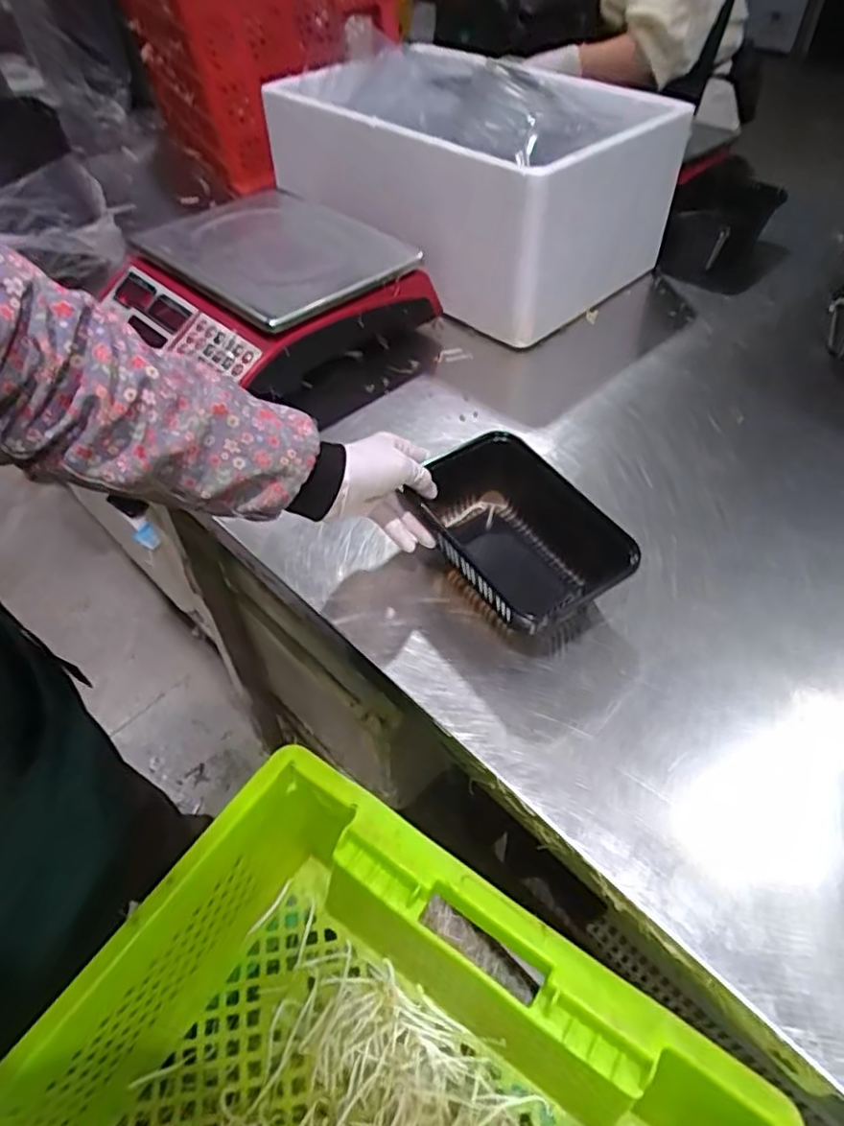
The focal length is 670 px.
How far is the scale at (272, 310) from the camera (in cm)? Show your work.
Edge pixels: (127, 229), (385, 342)
Actual size ≈ 33.1 cm
Size in pixels = √((385 − 127)² + (342 − 229)²) = 282 px
Distance from the camera = focal length × actual size ÷ size in pixels = 670 × 33.1 ÷ 282 = 78.6 cm
